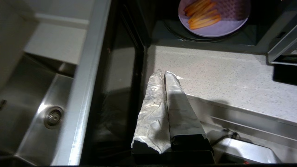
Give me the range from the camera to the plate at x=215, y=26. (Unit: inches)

16.8

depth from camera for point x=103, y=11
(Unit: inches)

10.4

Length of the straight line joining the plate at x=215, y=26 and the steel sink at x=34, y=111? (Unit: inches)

37.9

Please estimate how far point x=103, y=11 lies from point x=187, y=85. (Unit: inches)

12.1

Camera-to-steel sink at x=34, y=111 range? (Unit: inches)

32.6

